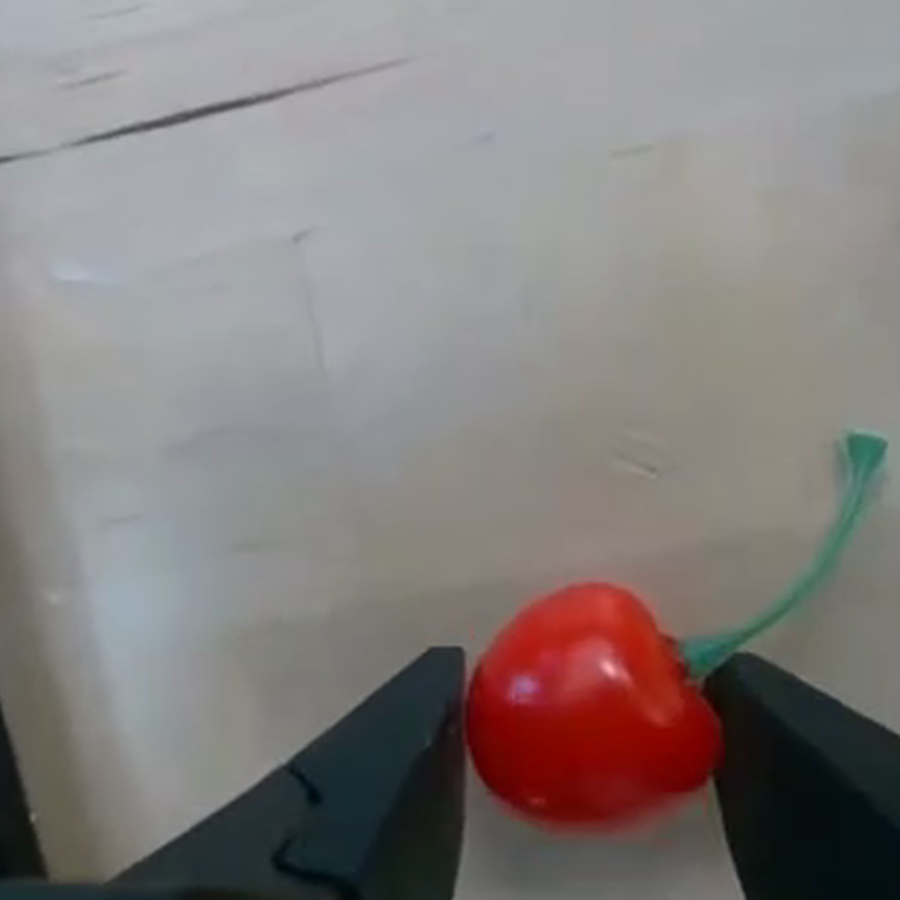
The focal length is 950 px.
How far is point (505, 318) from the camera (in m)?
0.107
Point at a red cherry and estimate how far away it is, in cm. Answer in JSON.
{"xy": [589, 717], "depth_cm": 9.5}
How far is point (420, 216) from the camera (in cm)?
10.6
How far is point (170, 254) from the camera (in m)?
0.110
